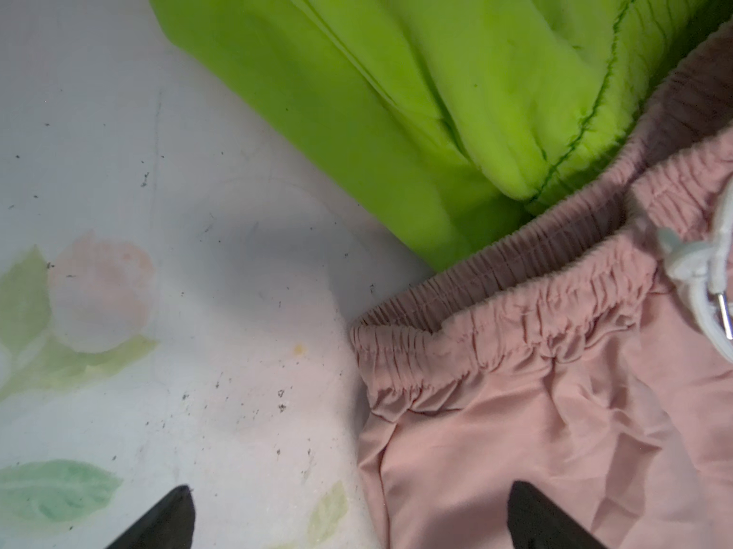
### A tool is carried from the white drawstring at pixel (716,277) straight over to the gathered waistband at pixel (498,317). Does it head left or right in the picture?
left

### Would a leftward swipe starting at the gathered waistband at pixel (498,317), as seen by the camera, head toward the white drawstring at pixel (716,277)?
no

